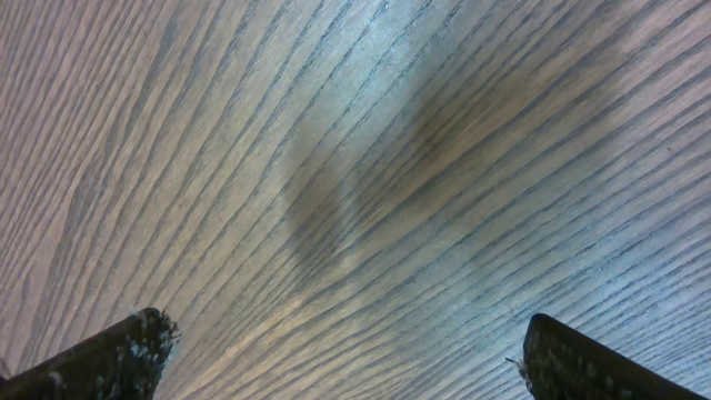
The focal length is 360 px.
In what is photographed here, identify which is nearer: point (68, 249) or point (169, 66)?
point (169, 66)

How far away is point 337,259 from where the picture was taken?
0.166 meters

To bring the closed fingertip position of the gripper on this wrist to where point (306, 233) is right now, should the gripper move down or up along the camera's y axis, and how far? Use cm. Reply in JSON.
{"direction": "up", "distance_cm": 1.9}

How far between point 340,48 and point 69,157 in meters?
0.154

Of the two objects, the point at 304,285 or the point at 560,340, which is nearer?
the point at 560,340

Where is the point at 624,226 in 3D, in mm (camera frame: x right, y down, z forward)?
(101, 10, 133)

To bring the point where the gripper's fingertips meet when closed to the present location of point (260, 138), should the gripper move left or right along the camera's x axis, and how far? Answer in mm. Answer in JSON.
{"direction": "left", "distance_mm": 40}

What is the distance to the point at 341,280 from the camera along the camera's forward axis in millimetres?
169

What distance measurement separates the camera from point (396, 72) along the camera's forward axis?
135 millimetres

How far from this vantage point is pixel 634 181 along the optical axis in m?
0.127

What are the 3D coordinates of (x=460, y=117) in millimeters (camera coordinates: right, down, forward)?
(40, -30, 134)

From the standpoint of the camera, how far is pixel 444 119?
13.6cm

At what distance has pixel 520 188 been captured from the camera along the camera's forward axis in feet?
0.451

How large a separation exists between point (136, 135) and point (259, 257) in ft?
0.271

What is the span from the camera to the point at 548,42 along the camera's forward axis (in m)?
0.120

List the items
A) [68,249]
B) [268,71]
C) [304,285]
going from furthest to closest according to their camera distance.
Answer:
[68,249]
[304,285]
[268,71]

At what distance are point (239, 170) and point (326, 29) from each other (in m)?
0.071

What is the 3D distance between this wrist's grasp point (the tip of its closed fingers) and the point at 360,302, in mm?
77

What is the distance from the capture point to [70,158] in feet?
0.606

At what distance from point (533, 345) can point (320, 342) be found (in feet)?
0.387

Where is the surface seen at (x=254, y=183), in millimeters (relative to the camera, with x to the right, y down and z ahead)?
(-44, -7, 164)

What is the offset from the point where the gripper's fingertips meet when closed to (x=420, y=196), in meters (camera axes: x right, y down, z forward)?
(0.028, -0.036, 0.053)

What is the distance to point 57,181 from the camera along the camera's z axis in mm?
192

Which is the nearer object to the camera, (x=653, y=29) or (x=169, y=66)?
(x=653, y=29)

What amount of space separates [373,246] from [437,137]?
54 mm

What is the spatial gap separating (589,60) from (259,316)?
18.1cm

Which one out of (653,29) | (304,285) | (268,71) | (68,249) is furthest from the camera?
(68,249)
